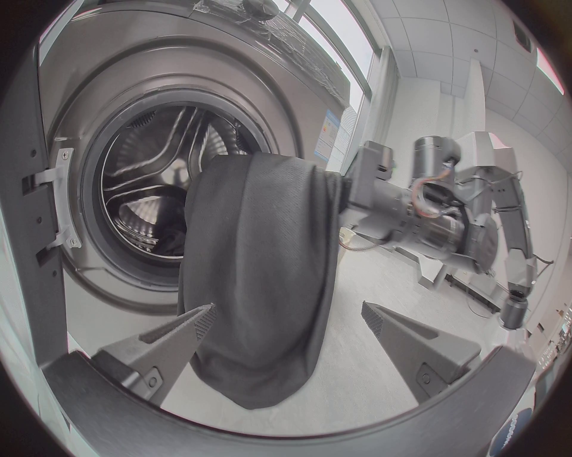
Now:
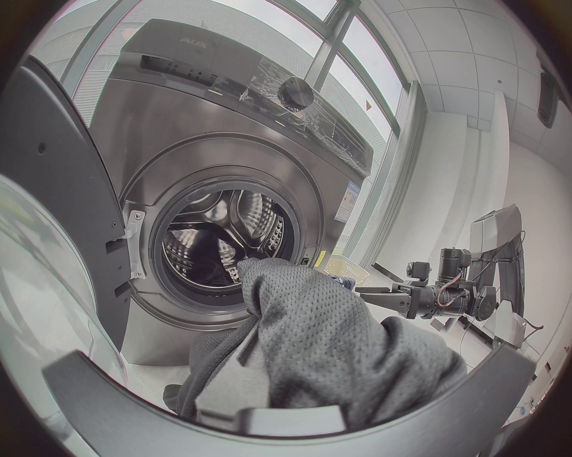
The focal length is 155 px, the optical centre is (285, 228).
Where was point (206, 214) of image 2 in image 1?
[165, 175]
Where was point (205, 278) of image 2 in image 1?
[165, 247]
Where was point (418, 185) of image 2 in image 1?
[392, 148]
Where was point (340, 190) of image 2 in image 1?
[318, 118]
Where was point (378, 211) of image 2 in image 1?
hidden
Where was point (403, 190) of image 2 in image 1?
hidden
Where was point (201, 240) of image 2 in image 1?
[164, 211]
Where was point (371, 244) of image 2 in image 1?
hidden
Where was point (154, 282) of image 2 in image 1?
[93, 251]
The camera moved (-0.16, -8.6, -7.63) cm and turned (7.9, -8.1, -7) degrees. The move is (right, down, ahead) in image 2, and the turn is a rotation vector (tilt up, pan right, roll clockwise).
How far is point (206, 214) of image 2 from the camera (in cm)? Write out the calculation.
Match in image 1: (165, 175)
Lens distortion: too large to triangulate
Depth by eye ≈ 50.1 cm
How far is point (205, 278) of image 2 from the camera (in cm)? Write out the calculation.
Match in image 1: (165, 247)
Lens distortion: too large to triangulate
Depth by eye ≈ 39.7 cm
